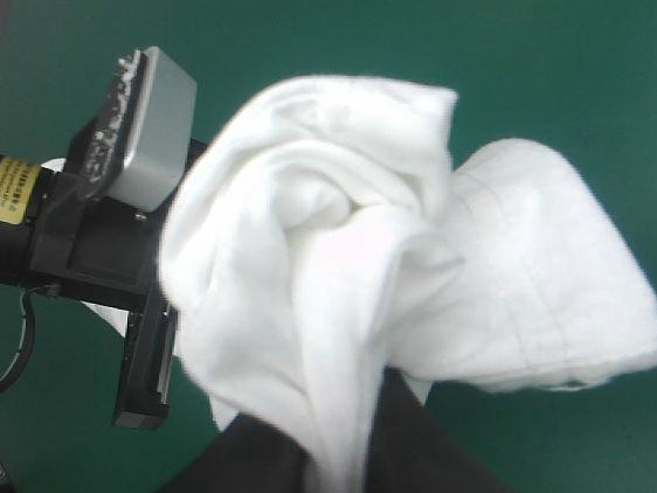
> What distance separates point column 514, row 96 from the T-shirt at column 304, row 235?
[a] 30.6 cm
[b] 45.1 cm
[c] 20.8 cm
c
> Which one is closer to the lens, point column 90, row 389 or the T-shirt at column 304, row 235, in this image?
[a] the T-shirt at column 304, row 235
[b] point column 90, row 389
a
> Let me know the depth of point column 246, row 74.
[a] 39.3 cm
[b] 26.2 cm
a
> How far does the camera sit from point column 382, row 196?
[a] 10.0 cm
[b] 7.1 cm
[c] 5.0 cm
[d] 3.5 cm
a
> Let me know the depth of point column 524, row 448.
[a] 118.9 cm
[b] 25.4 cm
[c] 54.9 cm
b
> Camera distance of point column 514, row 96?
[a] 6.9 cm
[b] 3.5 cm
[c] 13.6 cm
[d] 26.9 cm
d
